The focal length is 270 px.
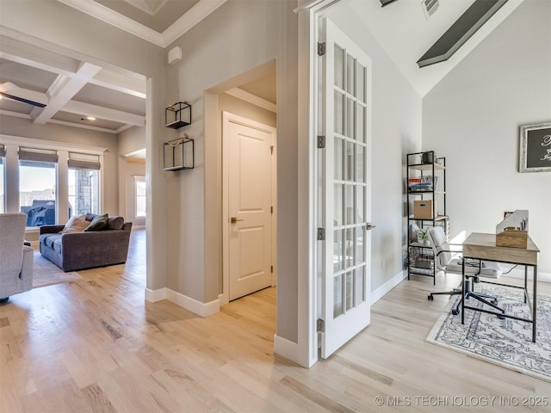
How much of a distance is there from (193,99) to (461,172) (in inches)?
167

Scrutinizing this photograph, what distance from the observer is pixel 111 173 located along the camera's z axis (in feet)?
25.2

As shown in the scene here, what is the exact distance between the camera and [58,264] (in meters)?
4.48

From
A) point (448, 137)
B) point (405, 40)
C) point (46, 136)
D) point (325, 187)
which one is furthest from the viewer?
point (46, 136)

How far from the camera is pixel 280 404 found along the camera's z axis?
149 cm

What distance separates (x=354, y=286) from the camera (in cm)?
224

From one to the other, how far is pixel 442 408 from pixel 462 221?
3711mm

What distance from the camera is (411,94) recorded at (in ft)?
13.7

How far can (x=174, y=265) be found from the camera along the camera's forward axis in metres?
2.99

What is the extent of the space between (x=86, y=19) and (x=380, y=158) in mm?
3255

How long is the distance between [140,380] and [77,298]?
200 centimetres

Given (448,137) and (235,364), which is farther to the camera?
(448,137)

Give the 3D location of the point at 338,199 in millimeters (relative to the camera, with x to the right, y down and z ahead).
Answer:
(488, -56, 2066)

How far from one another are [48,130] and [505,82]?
932 centimetres

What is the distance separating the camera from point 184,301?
112 inches

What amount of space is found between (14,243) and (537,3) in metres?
7.23

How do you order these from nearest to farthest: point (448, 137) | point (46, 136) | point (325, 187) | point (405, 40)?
point (325, 187) < point (405, 40) < point (448, 137) < point (46, 136)

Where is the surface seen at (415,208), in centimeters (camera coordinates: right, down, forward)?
(203, 3, 389)

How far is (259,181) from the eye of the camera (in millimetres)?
3416

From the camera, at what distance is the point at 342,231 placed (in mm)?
2098

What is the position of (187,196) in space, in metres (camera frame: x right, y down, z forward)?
(-0.93, -0.10, 2.82)

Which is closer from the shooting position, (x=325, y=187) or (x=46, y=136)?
(x=325, y=187)

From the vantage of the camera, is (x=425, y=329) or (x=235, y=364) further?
(x=425, y=329)
